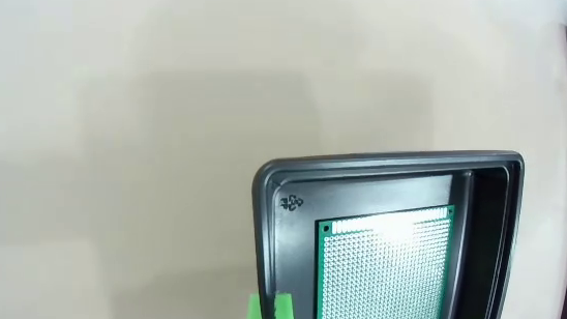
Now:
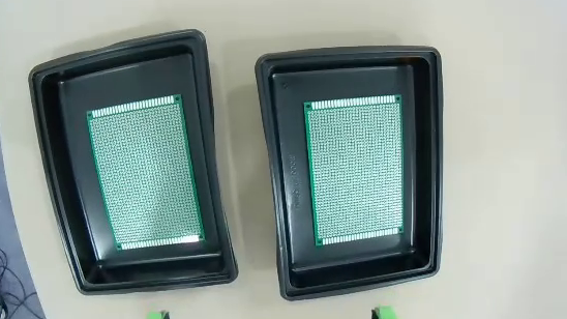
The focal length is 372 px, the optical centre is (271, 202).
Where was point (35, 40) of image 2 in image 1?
out of view
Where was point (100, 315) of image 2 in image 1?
out of view
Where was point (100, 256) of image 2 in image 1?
out of view
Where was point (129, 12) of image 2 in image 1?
out of view
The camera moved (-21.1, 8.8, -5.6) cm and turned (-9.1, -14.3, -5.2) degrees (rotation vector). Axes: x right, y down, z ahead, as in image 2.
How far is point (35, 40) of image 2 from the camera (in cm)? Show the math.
Match in image 1: out of view, so can't triangulate
Estimated depth ≈ 24.6 cm
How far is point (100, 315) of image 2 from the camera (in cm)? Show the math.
Match in image 1: out of view, so can't triangulate
Estimated depth ≈ 32.9 cm
